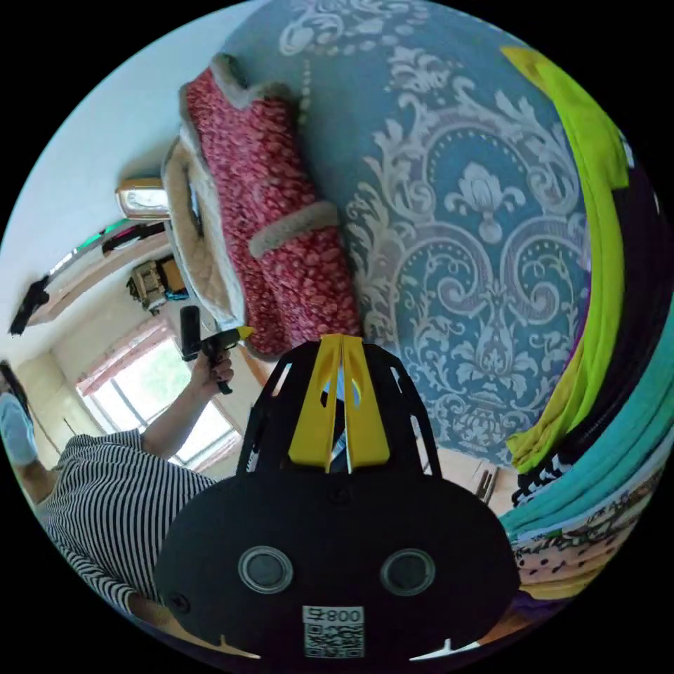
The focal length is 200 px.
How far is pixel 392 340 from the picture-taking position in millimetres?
229

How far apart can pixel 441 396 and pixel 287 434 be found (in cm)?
20.9

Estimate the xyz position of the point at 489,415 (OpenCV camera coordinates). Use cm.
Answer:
(16.9, 8.3, 17.5)

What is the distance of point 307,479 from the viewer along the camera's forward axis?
0.156 ft

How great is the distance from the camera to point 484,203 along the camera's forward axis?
95 mm

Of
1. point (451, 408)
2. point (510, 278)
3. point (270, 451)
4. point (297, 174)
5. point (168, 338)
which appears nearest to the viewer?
point (270, 451)

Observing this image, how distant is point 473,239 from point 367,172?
10.9 cm

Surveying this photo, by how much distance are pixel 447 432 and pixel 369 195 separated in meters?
0.30

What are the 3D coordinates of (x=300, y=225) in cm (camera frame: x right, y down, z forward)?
(-3.9, -11.3, 16.8)

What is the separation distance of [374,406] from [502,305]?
0.14 metres

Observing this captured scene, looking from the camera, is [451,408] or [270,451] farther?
[451,408]

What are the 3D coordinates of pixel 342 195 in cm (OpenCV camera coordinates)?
(0.2, -14.8, 16.6)

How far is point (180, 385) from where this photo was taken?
9.100ft

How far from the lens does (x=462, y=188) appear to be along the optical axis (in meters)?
0.10

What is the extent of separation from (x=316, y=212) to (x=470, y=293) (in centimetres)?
15.8

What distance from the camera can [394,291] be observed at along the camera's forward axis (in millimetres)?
192

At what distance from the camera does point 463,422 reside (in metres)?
0.21

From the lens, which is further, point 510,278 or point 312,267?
point 312,267

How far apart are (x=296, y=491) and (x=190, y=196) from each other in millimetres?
785

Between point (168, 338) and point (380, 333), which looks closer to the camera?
point (380, 333)

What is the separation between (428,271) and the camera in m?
0.16

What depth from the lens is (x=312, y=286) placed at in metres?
0.20

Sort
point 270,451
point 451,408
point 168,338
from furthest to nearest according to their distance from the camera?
1. point 168,338
2. point 451,408
3. point 270,451
